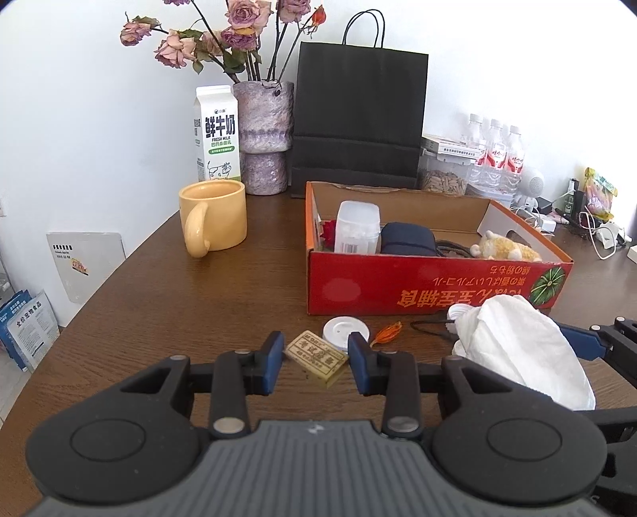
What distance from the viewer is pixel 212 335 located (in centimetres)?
25.5

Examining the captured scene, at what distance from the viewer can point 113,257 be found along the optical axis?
82.0 cm

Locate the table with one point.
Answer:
[179, 310]

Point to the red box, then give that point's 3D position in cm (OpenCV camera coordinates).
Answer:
(418, 286), at (9.6, 2.0, 26.9)

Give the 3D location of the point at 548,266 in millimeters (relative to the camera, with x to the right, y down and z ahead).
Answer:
(262, 1, 263)

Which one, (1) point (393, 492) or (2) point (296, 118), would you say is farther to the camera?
(2) point (296, 118)

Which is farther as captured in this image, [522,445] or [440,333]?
[440,333]

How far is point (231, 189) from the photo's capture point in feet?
1.386

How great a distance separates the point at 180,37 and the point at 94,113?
477 mm

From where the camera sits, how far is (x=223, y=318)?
0.276 metres

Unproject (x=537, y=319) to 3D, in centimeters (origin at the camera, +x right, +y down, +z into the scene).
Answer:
(14.2, 3.4, 15.1)

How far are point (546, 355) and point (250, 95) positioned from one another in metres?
0.581

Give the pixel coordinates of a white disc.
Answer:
(343, 331)

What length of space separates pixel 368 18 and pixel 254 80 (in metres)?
0.303

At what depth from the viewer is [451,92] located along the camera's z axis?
0.563 metres

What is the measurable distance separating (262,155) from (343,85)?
214 millimetres

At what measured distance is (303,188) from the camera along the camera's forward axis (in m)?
0.591

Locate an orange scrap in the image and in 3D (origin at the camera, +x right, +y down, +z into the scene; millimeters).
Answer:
(388, 332), at (64, 59, 254)

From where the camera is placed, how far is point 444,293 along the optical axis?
10.84 inches

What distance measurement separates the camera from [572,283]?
14.11 inches

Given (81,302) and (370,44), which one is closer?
(370,44)

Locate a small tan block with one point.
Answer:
[317,358]
